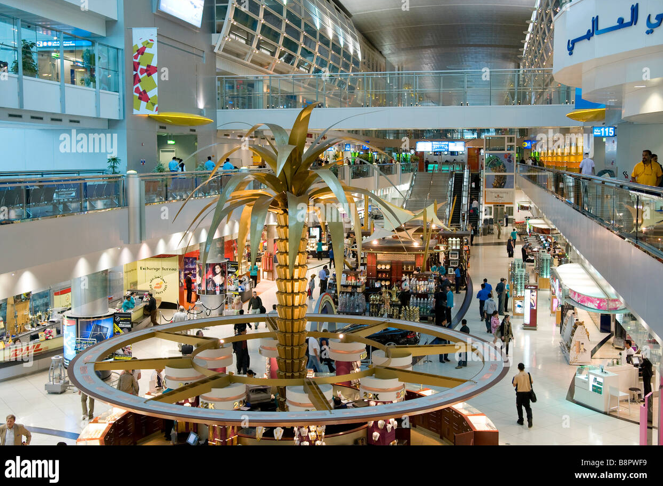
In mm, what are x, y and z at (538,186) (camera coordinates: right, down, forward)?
(7602, -2083, 23835)

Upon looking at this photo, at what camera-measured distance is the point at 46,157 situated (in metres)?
22.3

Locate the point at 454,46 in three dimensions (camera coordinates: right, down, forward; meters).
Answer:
(10.47, -16.79, 55.36)

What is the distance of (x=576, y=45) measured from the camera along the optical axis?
39.0 ft

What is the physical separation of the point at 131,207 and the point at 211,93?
1377cm

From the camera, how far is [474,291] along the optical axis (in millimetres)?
25845

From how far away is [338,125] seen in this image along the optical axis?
29922 mm

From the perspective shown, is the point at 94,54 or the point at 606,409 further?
the point at 94,54

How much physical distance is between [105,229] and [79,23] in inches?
354

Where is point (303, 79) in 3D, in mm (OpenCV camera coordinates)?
(-1157, -6787, 26884)

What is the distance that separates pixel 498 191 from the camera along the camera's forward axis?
112 feet

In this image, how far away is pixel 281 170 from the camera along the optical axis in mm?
4829

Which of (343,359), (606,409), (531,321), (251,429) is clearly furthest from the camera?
(531,321)

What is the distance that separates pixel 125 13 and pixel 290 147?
1927 cm

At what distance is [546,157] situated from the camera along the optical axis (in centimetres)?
4603

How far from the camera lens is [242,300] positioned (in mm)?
23019

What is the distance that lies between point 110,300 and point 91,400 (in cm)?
622

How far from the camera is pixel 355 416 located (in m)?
4.40

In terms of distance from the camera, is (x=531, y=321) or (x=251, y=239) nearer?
(x=251, y=239)

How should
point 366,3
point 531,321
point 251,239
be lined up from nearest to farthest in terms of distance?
1. point 251,239
2. point 531,321
3. point 366,3

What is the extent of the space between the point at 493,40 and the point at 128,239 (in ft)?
146

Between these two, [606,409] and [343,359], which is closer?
[343,359]

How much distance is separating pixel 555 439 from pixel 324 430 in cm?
586
